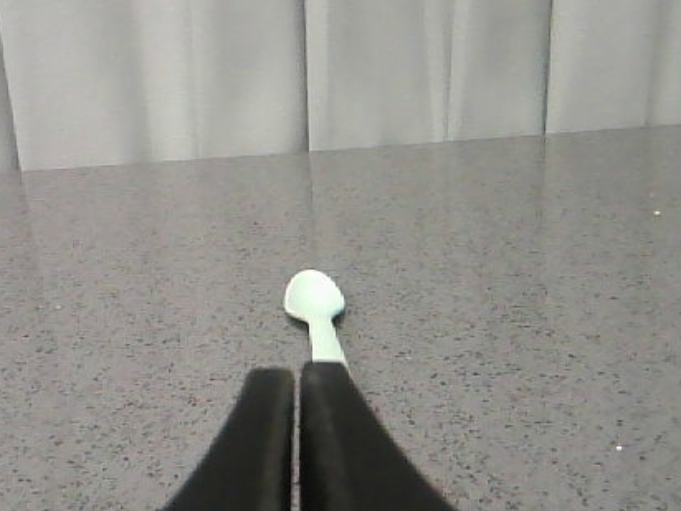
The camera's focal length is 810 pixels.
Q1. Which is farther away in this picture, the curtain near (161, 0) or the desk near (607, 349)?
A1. The curtain is farther.

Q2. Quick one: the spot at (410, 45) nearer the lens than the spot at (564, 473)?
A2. no

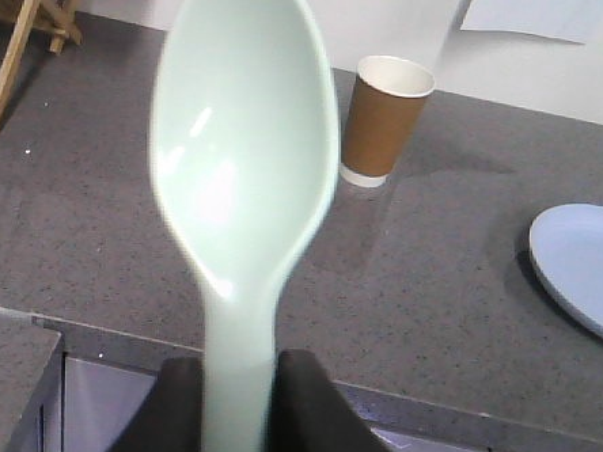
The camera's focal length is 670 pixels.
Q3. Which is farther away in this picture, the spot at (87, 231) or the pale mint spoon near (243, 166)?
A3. The spot at (87, 231) is farther.

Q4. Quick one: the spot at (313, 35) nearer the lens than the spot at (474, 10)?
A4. yes

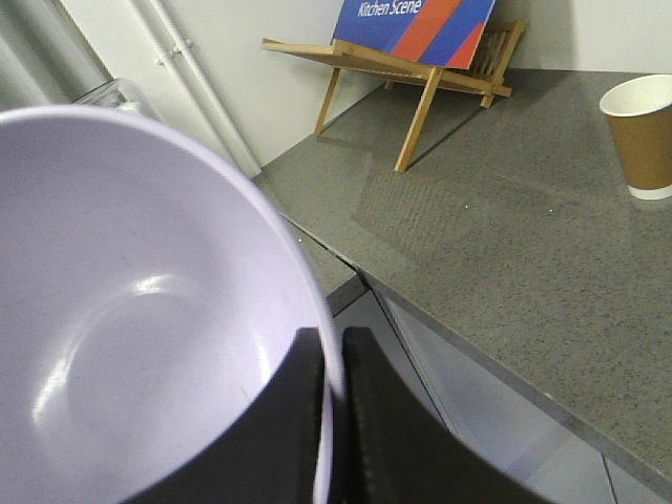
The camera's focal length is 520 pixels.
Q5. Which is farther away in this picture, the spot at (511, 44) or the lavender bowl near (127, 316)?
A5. The spot at (511, 44) is farther.

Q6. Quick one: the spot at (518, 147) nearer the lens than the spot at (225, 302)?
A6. no

